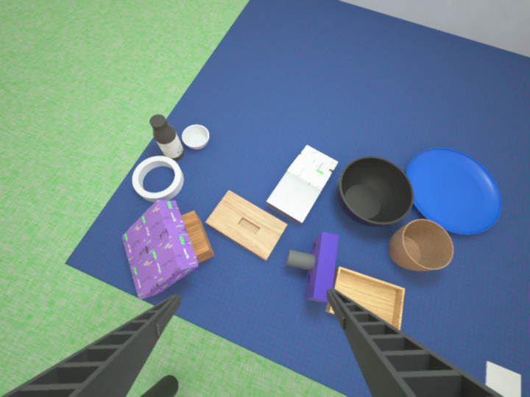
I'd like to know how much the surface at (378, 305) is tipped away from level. 0 deg
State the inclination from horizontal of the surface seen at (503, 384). 0 deg
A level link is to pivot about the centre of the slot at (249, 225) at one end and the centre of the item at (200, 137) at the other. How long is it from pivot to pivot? 0.242 m
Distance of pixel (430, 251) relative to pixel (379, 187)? 0.161 m
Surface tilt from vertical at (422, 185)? 90 deg
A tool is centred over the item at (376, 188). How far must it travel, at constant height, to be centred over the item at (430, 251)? 0.130 m
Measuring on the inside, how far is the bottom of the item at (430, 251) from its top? 0.075 m
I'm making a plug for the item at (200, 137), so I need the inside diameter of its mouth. 0.055 m
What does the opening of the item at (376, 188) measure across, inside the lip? 0.136 m
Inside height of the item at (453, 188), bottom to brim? 0.016 m
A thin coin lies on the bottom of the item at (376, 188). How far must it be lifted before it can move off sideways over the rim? 0.068 m
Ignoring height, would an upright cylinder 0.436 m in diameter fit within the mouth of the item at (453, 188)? No
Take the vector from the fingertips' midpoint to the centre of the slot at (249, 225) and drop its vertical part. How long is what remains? 0.140 m
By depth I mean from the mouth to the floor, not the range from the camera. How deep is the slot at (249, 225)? 0.011 m
